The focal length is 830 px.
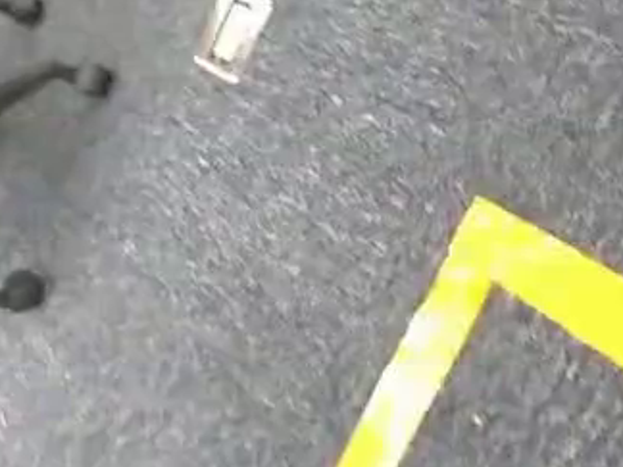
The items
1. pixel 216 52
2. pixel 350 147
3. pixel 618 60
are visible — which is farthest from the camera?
pixel 216 52

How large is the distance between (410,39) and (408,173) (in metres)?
0.139

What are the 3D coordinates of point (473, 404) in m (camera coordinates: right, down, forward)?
(0.136, 0.141, 0.682)

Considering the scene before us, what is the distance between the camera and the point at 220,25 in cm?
106.7

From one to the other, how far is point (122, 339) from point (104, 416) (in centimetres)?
10.1

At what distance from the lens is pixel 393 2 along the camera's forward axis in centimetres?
82.9

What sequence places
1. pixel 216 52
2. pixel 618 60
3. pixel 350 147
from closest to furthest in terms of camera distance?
pixel 618 60, pixel 350 147, pixel 216 52

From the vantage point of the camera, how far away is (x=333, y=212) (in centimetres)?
85.0

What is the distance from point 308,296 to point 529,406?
0.288 m

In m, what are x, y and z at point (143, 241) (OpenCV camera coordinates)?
(-0.218, 0.008, 1.123)

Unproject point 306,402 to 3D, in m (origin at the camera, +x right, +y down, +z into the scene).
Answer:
(-0.002, 0.167, 0.837)

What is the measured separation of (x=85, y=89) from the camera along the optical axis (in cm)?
127.6

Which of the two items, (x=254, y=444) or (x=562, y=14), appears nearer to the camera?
(x=562, y=14)

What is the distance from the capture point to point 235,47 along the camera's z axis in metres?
1.032

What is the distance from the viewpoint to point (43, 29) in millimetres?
1511

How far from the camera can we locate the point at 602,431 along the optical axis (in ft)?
1.941

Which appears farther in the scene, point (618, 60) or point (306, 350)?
point (306, 350)

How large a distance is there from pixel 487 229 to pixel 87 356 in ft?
2.244

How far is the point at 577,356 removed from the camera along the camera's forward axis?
61.6 centimetres

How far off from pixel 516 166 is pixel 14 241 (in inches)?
39.74

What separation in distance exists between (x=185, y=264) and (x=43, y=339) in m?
0.371

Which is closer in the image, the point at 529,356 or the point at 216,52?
the point at 529,356

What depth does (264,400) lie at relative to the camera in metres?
0.884
